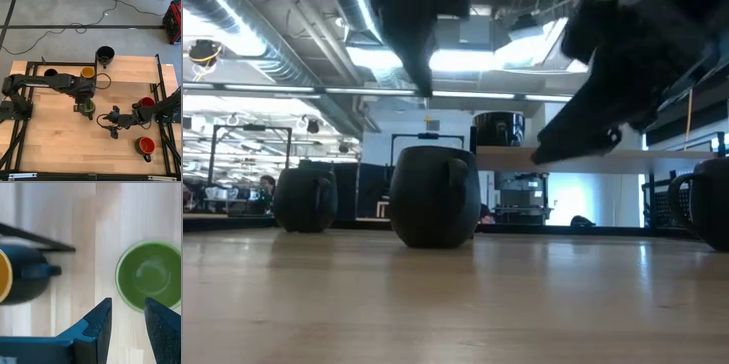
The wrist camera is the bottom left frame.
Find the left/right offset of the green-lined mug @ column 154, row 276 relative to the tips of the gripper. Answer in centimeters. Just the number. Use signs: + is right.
+5.7
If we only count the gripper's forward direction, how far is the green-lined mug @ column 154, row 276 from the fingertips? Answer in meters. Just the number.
0.152
